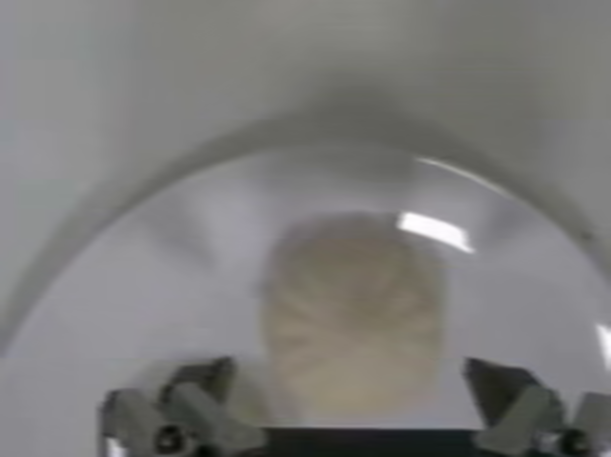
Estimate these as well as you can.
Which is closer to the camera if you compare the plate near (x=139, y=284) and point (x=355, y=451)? point (x=355, y=451)
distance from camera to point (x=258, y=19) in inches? 11.1
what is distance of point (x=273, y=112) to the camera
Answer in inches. 11.1
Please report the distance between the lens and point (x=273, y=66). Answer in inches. 11.1
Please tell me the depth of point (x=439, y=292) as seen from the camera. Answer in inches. 11.1
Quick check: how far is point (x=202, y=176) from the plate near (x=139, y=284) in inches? 2.1
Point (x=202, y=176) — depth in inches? 10.2
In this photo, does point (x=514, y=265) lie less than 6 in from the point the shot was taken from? no
